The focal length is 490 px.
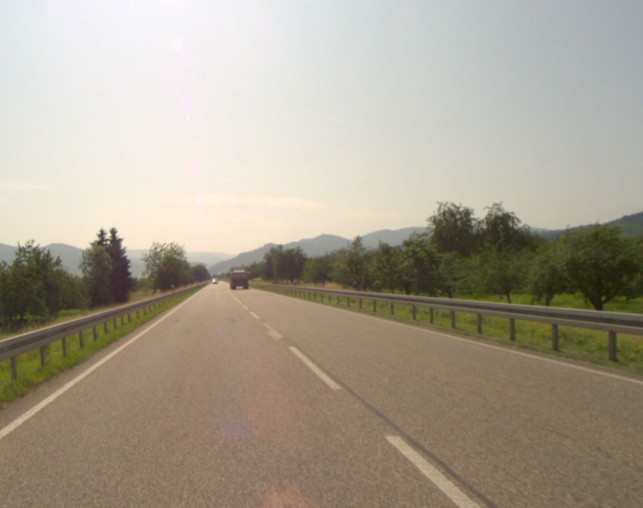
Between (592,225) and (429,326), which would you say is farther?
(592,225)

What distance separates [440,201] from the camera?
77.8 m

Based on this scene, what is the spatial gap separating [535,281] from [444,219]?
41.5 meters

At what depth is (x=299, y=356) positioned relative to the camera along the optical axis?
33.1 feet

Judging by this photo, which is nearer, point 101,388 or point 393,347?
point 101,388

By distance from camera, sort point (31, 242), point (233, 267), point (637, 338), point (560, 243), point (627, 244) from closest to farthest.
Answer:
point (637, 338)
point (627, 244)
point (560, 243)
point (31, 242)
point (233, 267)

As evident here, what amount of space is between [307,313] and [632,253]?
21727 millimetres

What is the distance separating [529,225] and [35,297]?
68.5 m

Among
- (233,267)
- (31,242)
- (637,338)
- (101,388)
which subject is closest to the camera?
(101,388)

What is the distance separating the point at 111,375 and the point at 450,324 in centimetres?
1166

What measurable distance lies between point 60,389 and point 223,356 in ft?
12.5

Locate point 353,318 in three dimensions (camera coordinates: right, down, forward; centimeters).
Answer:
(99, 241, 1862)

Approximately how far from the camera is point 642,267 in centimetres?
3352

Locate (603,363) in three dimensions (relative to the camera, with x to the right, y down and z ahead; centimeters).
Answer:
(505, 208, 1040)

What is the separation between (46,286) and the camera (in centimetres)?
4670

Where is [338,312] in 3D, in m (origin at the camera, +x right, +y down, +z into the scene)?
(0.49, 2.52, 21.28)

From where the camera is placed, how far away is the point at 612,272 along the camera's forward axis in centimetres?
3411

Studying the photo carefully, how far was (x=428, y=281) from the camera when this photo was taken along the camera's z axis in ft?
96.3

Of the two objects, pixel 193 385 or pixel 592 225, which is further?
pixel 592 225

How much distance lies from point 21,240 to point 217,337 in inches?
1994

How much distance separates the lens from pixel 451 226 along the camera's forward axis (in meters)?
73.5

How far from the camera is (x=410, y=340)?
40.6 feet

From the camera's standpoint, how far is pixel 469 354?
10425 mm
